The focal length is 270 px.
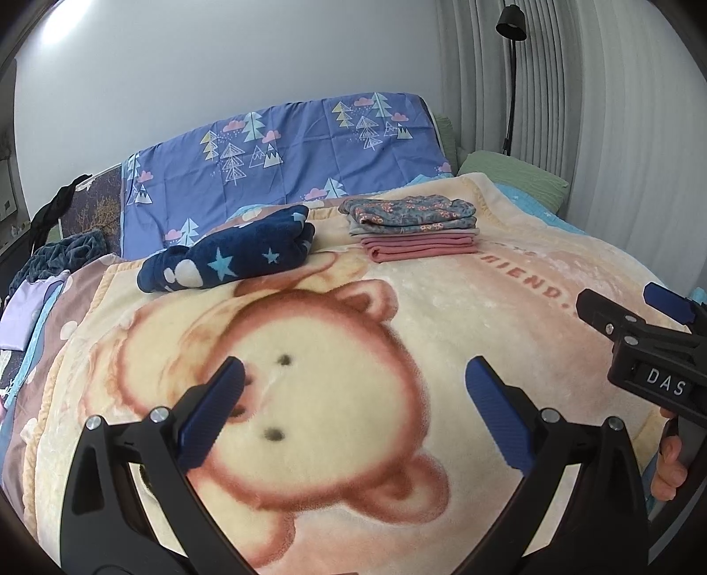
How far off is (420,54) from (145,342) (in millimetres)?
1830

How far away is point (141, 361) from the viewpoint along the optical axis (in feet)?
0.943

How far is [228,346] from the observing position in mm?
315

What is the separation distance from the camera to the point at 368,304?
362 millimetres

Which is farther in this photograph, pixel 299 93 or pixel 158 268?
pixel 299 93

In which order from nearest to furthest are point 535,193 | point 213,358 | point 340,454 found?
point 340,454, point 213,358, point 535,193

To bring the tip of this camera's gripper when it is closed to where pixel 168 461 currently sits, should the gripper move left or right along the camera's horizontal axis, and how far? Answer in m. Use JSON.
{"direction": "left", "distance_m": 0.047}

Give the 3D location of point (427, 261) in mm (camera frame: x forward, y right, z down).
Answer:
(428, 121, -33)

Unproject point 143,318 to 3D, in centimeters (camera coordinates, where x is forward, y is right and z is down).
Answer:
(36.4, -36.4, 6.3)

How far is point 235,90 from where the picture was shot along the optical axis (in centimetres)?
95.1

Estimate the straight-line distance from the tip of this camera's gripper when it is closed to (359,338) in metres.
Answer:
0.189

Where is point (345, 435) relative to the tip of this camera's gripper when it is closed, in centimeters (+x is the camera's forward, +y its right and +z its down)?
(9.0, -0.7, 10.6)

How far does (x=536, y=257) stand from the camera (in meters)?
0.401

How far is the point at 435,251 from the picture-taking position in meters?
0.437

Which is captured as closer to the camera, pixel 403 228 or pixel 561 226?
pixel 403 228

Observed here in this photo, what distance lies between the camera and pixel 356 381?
0.269m

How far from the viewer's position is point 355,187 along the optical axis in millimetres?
1071

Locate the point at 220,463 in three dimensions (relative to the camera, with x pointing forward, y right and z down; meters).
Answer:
(0.188, -0.124, 0.169)

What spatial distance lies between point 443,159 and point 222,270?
112.0 centimetres

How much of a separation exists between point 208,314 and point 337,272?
21.3 cm

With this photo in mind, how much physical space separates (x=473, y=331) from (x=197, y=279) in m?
0.448

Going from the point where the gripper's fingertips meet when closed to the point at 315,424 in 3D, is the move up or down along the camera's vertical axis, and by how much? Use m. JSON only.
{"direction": "down", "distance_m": 0.101}

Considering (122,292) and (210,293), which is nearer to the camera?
(210,293)

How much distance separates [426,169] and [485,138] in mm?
473

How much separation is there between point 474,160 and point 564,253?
93.7 cm

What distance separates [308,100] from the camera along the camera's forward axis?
1.103 m

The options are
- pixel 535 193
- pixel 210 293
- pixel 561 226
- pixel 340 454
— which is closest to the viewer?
pixel 340 454
